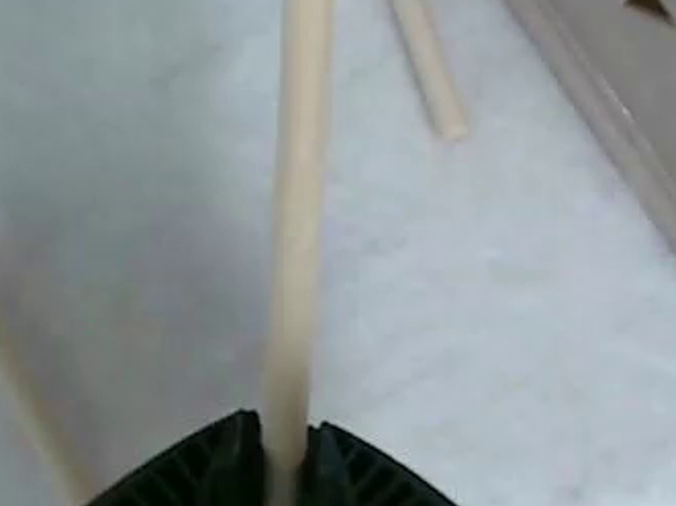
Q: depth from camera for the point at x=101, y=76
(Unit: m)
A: 0.180 meters
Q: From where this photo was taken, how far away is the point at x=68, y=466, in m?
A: 0.163 meters
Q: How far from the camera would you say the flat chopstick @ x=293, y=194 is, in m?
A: 0.141 meters
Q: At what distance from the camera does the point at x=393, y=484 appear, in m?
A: 0.119 meters
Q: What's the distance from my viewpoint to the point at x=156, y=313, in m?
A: 0.169 meters
